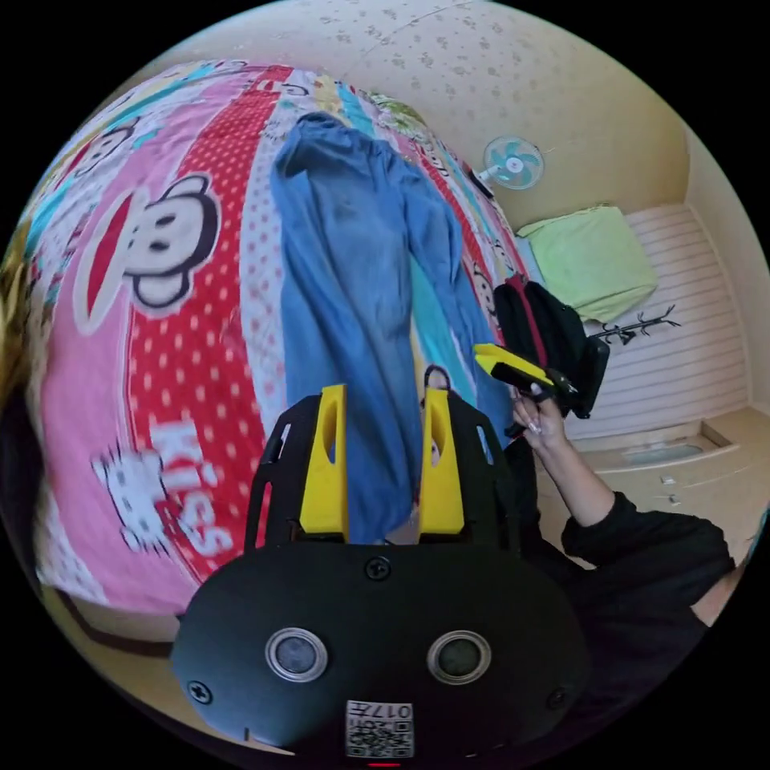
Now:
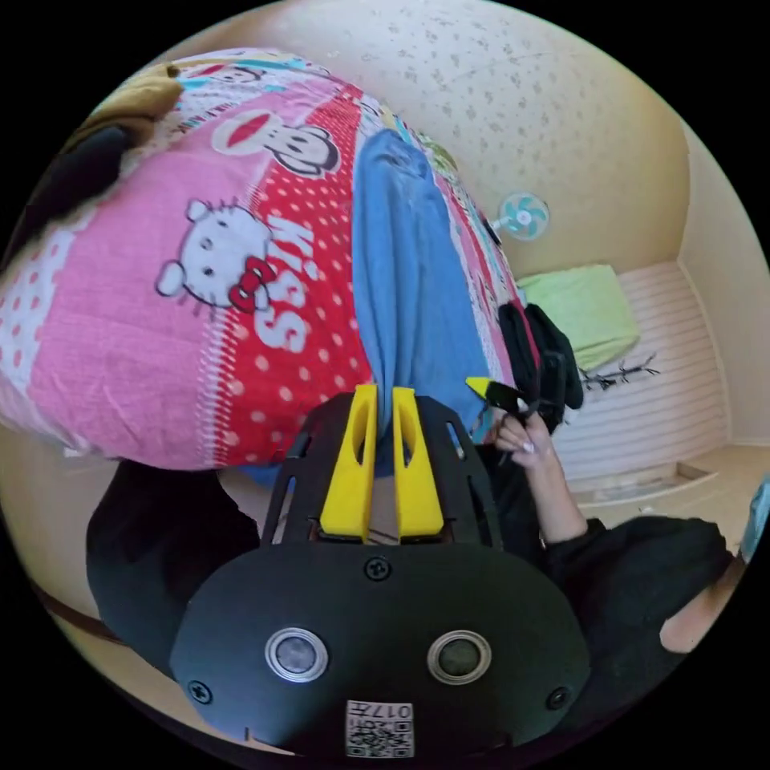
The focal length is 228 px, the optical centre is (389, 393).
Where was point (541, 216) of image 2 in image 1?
[533, 161]
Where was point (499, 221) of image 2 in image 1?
[487, 171]
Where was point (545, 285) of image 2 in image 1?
[550, 232]
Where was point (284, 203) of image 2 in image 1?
[155, 394]
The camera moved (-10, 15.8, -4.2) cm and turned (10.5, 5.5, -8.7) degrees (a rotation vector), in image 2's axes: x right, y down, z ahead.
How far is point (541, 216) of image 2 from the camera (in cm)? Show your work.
In image 1: (533, 161)
Lens distortion: too large to triangulate
Depth by eye: about 101.5 cm
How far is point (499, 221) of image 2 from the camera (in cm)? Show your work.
In image 1: (487, 171)
Lens distortion: too large to triangulate
Depth by eye: about 120.9 cm
